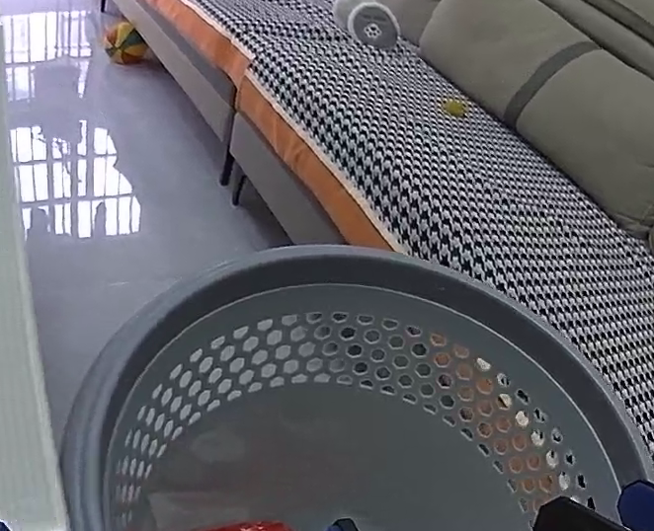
<question>What is the distance between the camera and point (x=311, y=212)? Tell me briefly.</question>
<answer>Roughly 113.3 centimeters.</answer>
<question>Find the depth of point (x=271, y=40). Answer in a sentence.</question>
<answer>I'd estimate 127.0 centimeters.</answer>
<question>Please compute the straight-line distance between point (x=87, y=415) and point (x=271, y=500). Answer in a sentence.</question>
<answer>I'd say 19.3 centimeters.</answer>
